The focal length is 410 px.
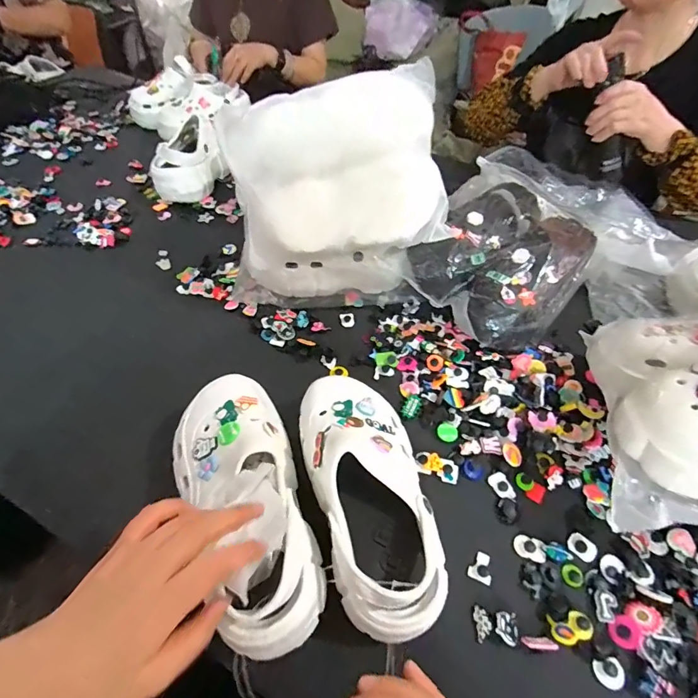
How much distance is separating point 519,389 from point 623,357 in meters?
0.123

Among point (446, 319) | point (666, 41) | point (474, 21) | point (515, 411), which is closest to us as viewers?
point (515, 411)

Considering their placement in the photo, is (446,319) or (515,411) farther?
(446,319)

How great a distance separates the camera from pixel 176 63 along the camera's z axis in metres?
0.981

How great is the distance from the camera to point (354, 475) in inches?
15.48

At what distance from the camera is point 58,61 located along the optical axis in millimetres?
1664

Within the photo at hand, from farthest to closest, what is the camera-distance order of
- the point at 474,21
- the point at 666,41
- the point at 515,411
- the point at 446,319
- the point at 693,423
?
the point at 474,21 > the point at 666,41 > the point at 446,319 > the point at 515,411 > the point at 693,423

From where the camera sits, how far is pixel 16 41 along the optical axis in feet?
4.943

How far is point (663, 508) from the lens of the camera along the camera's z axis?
0.362 metres

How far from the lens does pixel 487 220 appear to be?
607 millimetres

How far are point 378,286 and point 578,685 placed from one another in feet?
1.683

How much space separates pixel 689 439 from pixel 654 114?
626 millimetres

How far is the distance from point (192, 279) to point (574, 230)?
1.956 ft

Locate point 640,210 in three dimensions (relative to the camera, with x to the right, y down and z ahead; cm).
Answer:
(56.2, -26.6, 79.3)

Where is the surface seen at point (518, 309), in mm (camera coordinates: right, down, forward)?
(227, -53, 552)

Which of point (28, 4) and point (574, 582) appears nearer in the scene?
point (574, 582)

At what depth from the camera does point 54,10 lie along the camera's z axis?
59.68 inches

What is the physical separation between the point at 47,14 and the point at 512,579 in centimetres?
220.4

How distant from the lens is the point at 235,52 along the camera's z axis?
0.988 m

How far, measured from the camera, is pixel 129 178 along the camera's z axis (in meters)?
0.876

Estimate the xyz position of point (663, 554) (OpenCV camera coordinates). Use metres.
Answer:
(0.317, 0.207, 0.416)

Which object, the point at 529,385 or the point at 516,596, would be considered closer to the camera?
the point at 516,596

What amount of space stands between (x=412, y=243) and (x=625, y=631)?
47.6 cm
